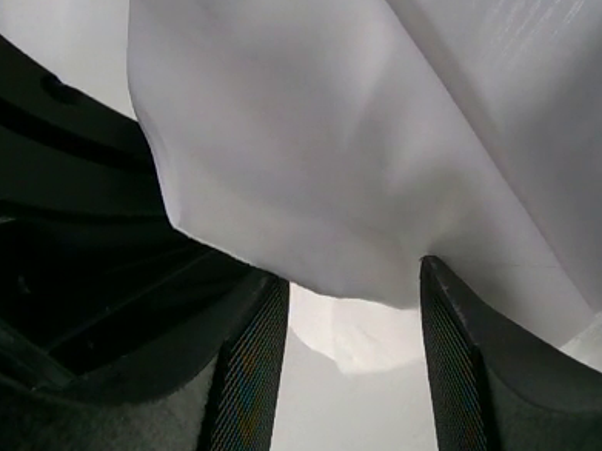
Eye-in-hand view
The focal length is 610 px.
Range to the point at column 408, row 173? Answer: approx. 5.5 in
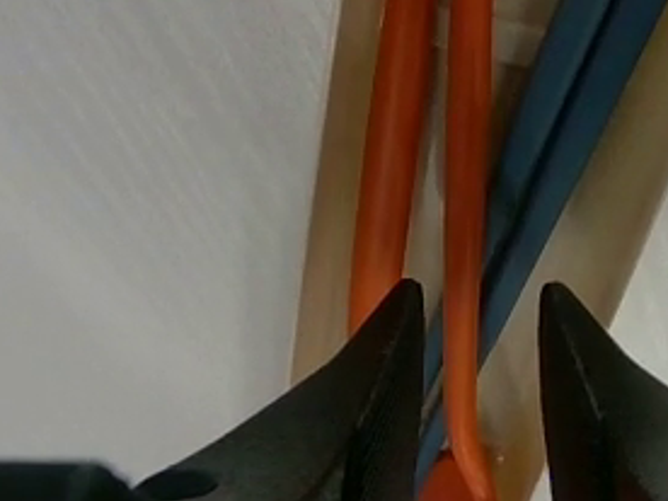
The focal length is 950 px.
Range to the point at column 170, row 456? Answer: approx. 9.1 in
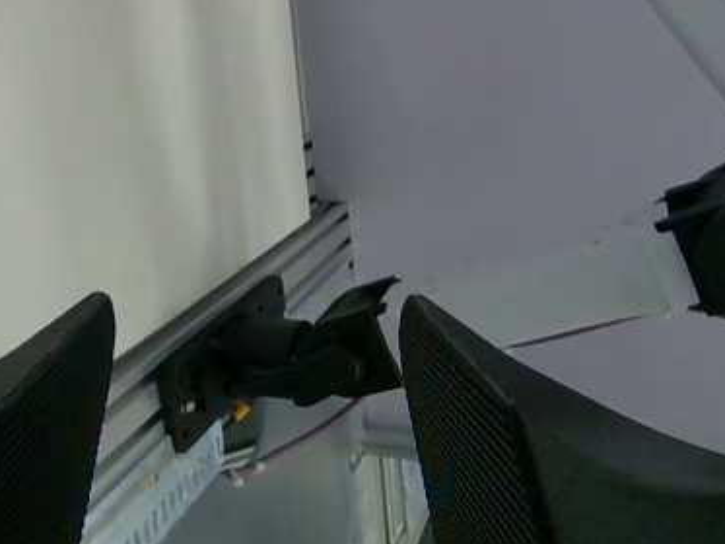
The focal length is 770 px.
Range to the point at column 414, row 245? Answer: approx. 34.9 in
